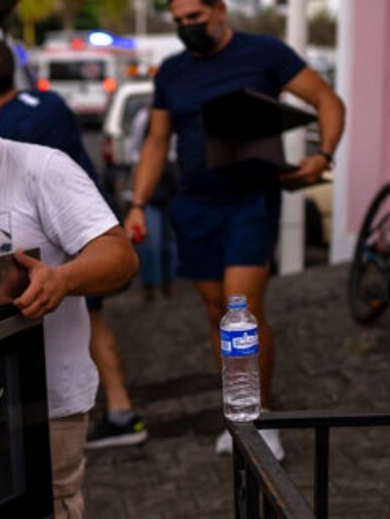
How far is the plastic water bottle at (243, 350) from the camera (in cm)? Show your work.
Edges: (238, 295), (241, 422)
Physical span ≈ 33.7 cm
Span in the image = sqrt((241 - 238)^2 + (422 - 295)^2) = 127 px
Focal length ≈ 1410 px
Distance = focal length * physical span / span in the image = 1410 * 33.7 / 127 = 374.1 cm
